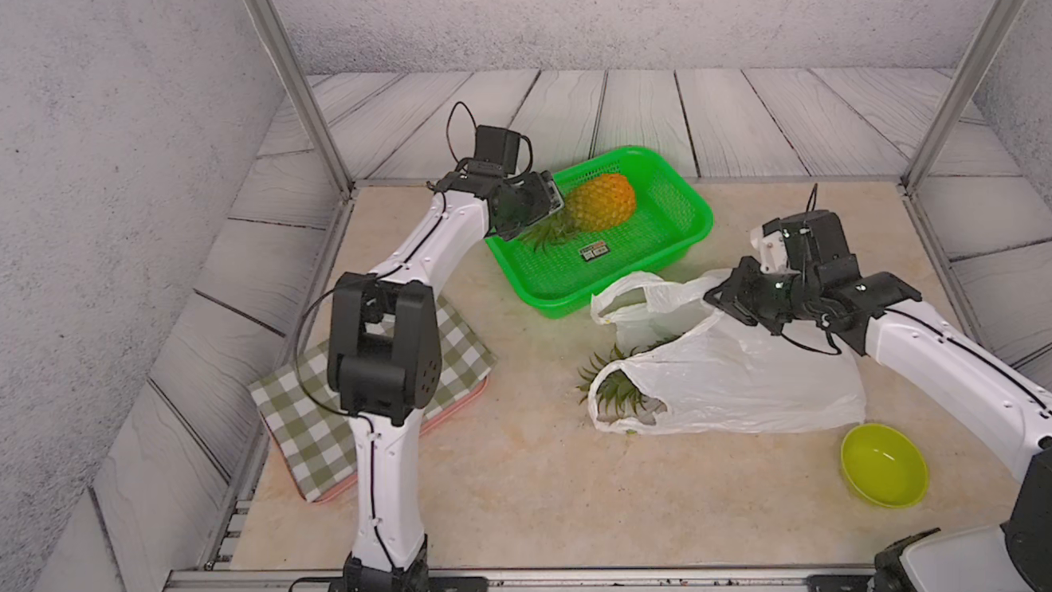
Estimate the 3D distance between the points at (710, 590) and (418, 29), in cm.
94.9
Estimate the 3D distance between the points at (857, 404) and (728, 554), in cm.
27.9
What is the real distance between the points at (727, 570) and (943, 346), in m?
0.45
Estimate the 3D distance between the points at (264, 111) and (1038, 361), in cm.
130.6
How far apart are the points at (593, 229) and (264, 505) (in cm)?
65.1
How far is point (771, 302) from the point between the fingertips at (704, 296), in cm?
13.2
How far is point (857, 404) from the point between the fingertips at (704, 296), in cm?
27.6
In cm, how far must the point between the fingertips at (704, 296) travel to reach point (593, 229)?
31.5
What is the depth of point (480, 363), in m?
0.95
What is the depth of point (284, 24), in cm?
100.0
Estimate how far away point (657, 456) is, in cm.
87.8
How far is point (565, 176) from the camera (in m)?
1.13
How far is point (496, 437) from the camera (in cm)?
89.9
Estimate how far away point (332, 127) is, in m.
1.17
